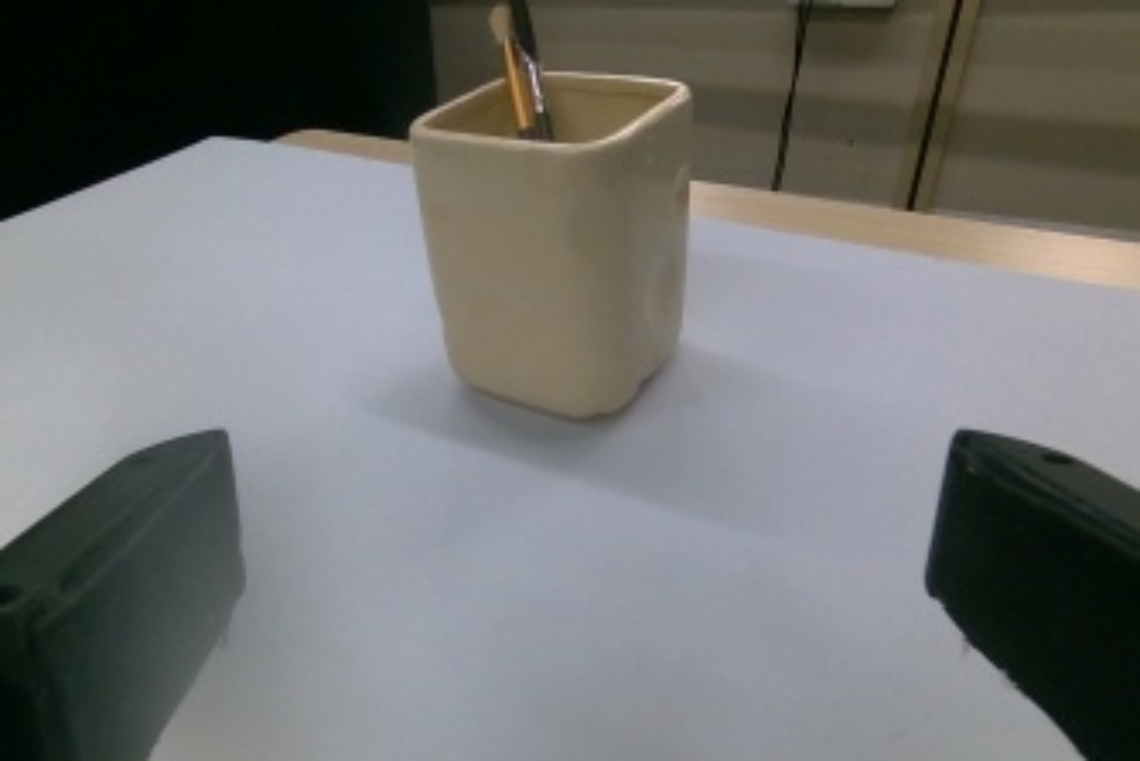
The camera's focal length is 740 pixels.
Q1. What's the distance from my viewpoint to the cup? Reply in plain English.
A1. About 235 millimetres from the camera.

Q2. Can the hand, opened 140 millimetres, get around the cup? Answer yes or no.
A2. Yes.

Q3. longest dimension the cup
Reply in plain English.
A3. 134 millimetres, roughly.

